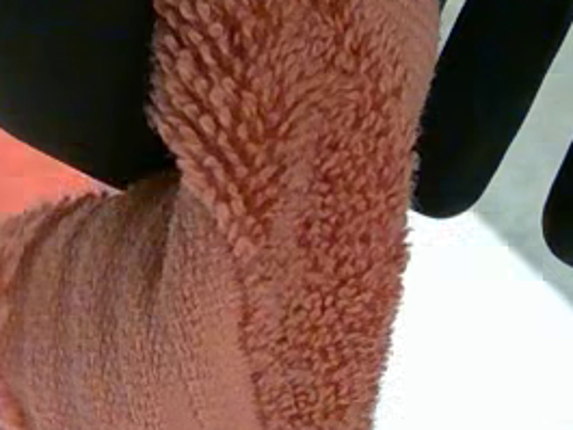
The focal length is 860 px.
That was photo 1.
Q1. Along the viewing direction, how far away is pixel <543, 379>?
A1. About 0.571 m.

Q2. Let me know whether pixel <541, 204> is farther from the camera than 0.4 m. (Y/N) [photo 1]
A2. Y.

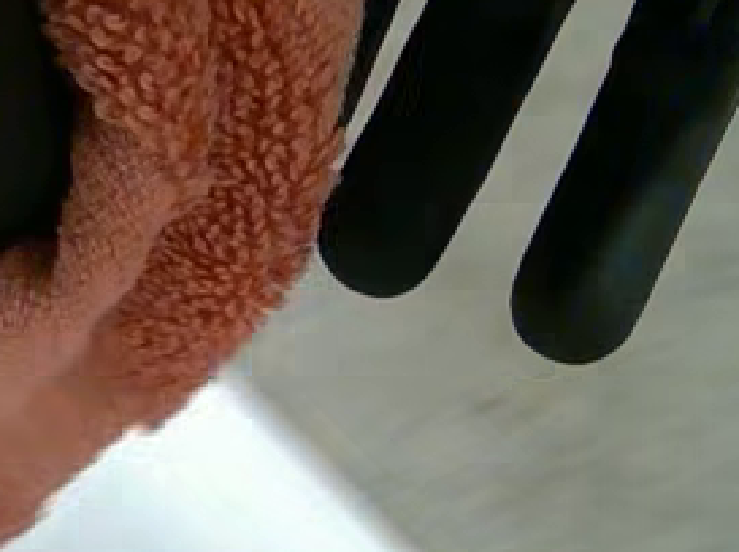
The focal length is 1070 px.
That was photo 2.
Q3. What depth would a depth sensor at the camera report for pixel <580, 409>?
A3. About 0.672 m.

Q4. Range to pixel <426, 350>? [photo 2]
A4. About 0.687 m.

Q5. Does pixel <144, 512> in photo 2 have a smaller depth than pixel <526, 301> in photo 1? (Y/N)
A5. Y.

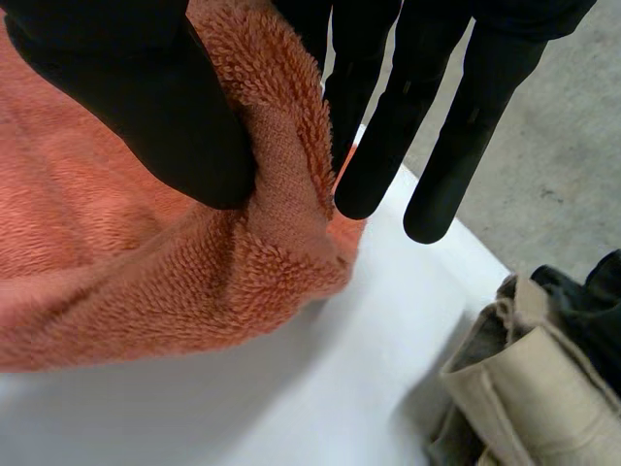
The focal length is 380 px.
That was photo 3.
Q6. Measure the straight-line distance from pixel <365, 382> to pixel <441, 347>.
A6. About 0.102 m.

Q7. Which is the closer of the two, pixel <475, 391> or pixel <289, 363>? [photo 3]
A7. Pixel <475, 391>.

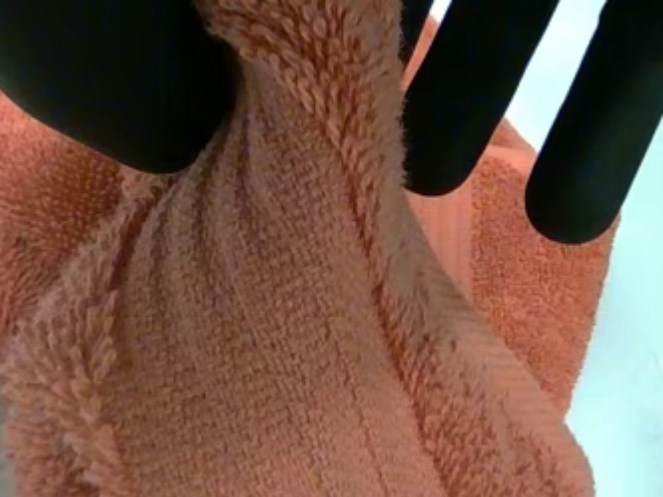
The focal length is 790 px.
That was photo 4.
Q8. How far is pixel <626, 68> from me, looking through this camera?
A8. About 0.118 m.

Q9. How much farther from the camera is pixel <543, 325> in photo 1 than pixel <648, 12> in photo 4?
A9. 0.519 m.

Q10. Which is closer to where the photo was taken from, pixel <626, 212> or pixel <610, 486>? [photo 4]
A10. Pixel <610, 486>.

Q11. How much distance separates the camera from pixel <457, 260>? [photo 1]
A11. About 0.630 m.

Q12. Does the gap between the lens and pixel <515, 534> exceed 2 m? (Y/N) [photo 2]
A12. N.

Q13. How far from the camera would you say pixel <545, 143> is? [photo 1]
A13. About 0.690 m.

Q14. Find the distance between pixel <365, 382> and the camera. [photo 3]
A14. About 0.225 m.

